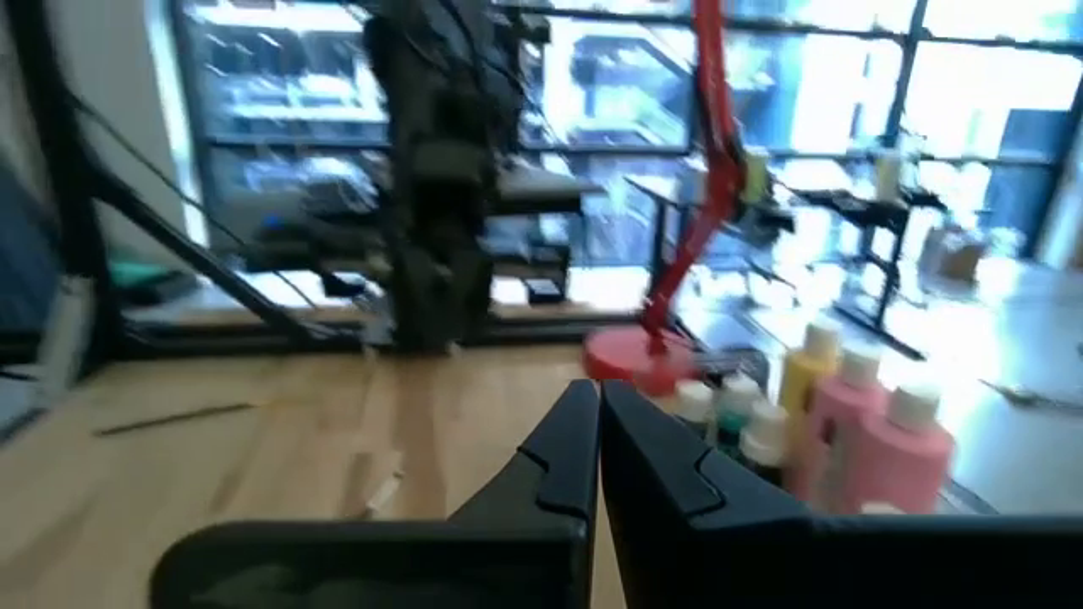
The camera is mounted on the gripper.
I need the length of the white cap at (x=765, y=437).

4.6 centimetres

how far the white cap at (x=765, y=437) from the yellow bottle at (x=809, y=364)

6.3 centimetres

